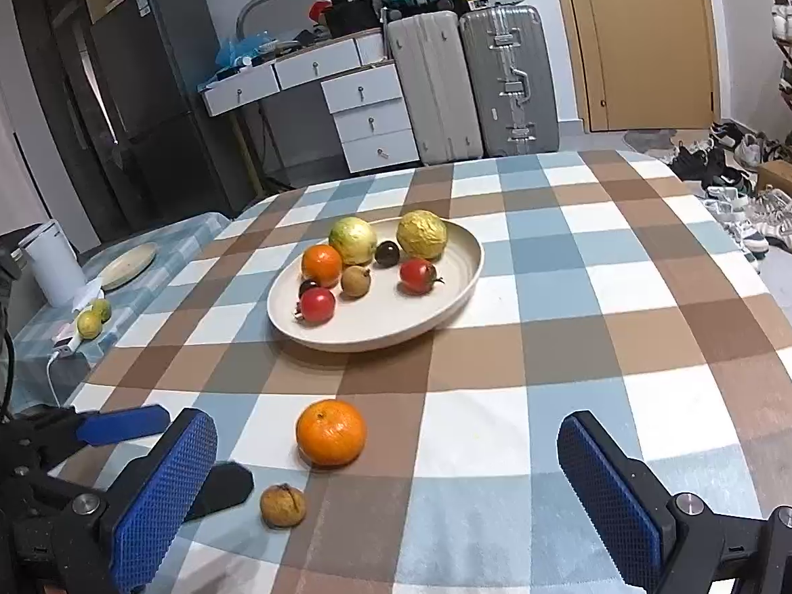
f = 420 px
**If an editor dragged the two together until they overlapped, respecting occlusion by depth, which of the orange seen at [332, 429] or the red tomato seen at [317, 301] would get covered?**
the red tomato

**Is it correct to say that the red tomato seen at [317, 301] sits nearer to the camera than the orange seen at [332, 429]?**
no

